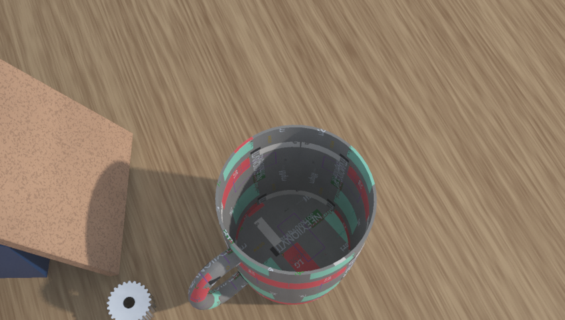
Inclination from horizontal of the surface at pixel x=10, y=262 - 90 deg
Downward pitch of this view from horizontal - 65 deg
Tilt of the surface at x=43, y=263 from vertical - 0 deg
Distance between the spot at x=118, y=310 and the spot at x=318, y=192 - 14.2cm
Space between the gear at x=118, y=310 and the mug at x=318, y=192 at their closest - 3.2cm
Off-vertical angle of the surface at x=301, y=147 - 1 deg
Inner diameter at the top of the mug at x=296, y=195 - 8.0cm
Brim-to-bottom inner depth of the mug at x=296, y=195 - 8.5cm
